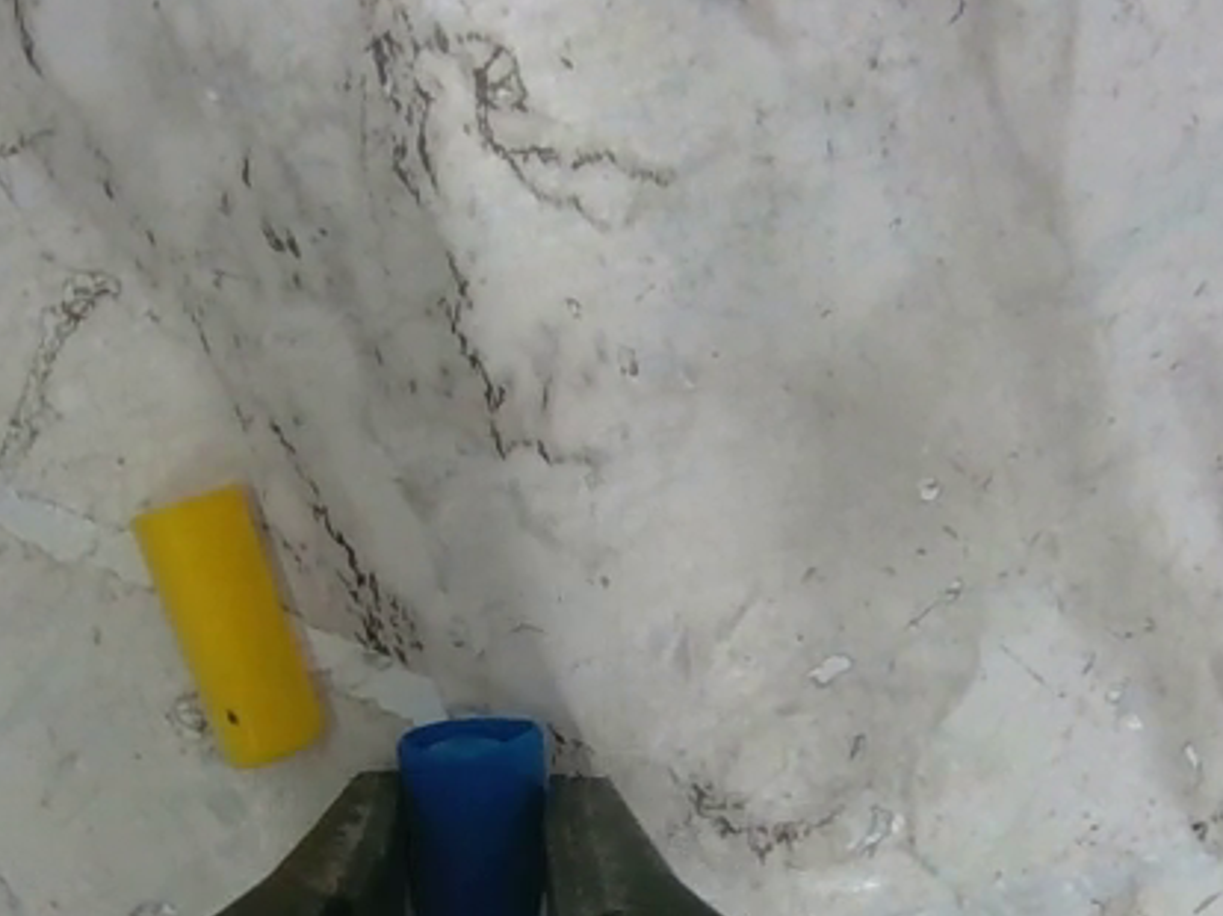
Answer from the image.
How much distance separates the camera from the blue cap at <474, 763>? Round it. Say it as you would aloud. Five inches.
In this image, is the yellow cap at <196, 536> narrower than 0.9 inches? Yes.
